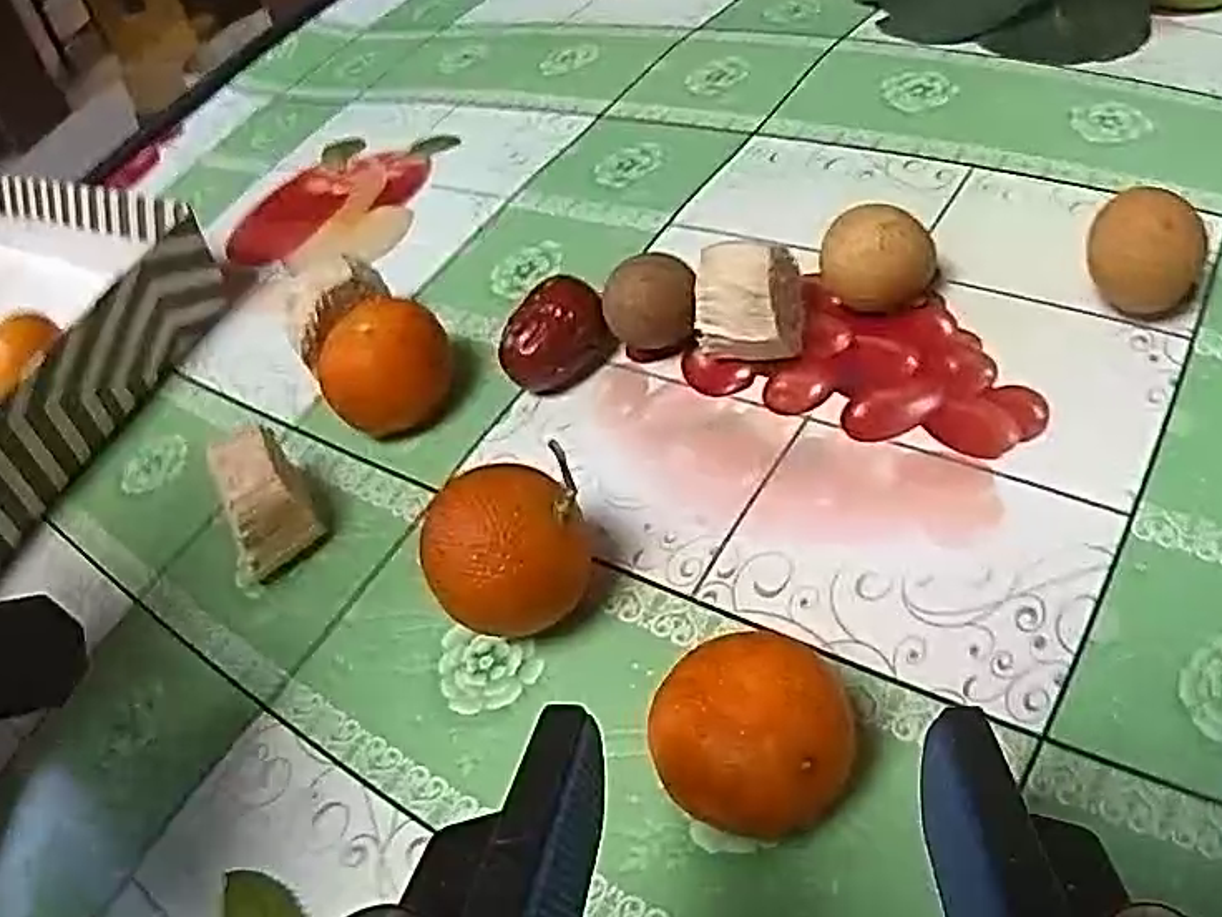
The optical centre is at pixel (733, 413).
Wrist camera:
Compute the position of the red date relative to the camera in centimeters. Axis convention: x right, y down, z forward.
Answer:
(-4.3, -3.3, 22.2)
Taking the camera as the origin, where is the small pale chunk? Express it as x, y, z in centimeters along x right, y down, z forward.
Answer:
(0.0, -3.7, 20.6)
